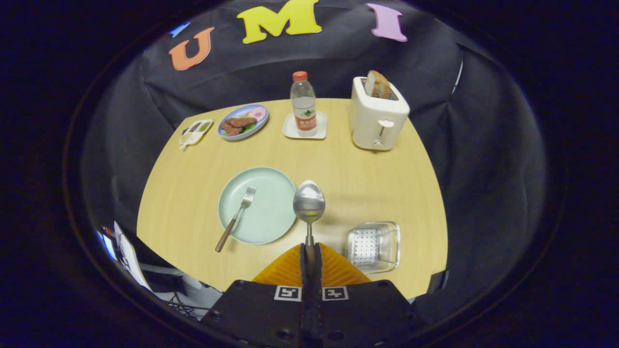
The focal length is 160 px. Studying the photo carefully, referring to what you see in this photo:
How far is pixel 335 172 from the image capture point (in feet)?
1.29

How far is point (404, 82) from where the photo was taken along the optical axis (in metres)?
0.50

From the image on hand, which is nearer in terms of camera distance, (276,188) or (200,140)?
(276,188)

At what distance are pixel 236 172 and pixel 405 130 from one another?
0.59 meters

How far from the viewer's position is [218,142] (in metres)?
0.48

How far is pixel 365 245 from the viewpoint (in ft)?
0.96

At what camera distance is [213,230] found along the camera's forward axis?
1.028 feet

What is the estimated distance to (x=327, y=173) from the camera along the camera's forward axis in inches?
15.48

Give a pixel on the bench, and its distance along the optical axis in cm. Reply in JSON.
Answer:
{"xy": [184, 193], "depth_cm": 36.9}

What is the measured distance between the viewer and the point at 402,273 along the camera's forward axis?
24.4 centimetres

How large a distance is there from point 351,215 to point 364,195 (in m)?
0.07

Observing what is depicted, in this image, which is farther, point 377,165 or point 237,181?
point 377,165

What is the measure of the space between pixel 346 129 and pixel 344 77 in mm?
338

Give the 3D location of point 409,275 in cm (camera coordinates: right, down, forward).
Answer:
(22.6, 26.7, 23.6)

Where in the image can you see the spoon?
[309,203]

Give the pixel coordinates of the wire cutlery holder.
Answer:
(373, 244)

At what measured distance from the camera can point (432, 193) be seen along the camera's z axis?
0.35 meters

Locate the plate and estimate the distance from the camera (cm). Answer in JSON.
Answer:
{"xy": [271, 217], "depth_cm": 33.2}

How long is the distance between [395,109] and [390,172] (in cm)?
19.4

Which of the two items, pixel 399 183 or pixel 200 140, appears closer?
pixel 399 183

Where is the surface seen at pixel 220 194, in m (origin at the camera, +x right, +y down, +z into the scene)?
(-0.256, 0.053, 0.369)
